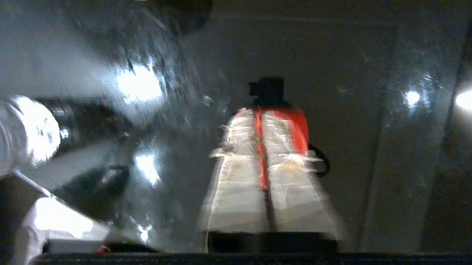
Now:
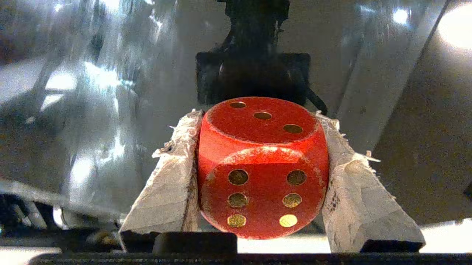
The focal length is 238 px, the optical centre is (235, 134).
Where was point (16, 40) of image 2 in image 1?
[128, 119]
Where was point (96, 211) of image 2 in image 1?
[155, 243]
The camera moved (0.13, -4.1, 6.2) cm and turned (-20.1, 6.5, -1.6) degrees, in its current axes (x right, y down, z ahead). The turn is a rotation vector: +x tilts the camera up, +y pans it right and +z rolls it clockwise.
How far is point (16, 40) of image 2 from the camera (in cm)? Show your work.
Same point in image 1: (128, 119)
Lens distortion: small
Corrected for the turn = (128, 119) rotated by (20.1, -6.5, 1.6) degrees = (83, 21)
Parallax in x = 83 − 16 = 67 px
Pixels from centre = 83 − 235 = -152 px
Depth = (focal length × move right − pixels from centre × move ahead) ÷ parallax = (238 × 0.13 − (-152) × 6.2) ÷ 67 = (30.94 − (-942.4)) ÷ 67 = 973.34 ÷ 67 = 14.5 cm
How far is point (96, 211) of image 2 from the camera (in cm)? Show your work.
Same point in image 1: (155, 243)
Lens distortion: small
Corrected for the turn = (155, 243) rotated by (20.1, -6.5, 1.6) degrees = (130, 153)
Parallax in y = 153 − 211 = -58 px
Pixels from centre = 153 − 134 = 19 px
Depth = (focal length × move down − pixels from centre × move ahead) ÷ parallax = (238 × (-4.1) − 19 × 6.2) ÷ (-58) = (-975.8 − 117.8) ÷ (-58) = -1093.6 ÷ (-58) = 18.9 cm
